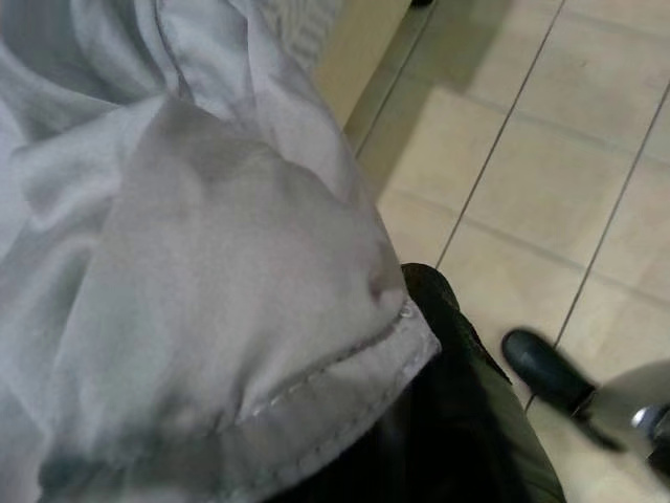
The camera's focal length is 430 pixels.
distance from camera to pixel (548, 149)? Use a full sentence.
Pixel (548, 149) is at a depth of 0.666m.

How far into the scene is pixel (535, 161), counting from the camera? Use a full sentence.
The picture puts pixel (535, 161) at a depth of 0.663m.

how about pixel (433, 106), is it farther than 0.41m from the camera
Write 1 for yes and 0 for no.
1

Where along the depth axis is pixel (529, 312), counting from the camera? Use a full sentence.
Seen from the camera, pixel (529, 312) lies at a depth of 0.617m.

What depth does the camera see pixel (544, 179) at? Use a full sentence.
The camera is separated from pixel (544, 179) by 0.655m.

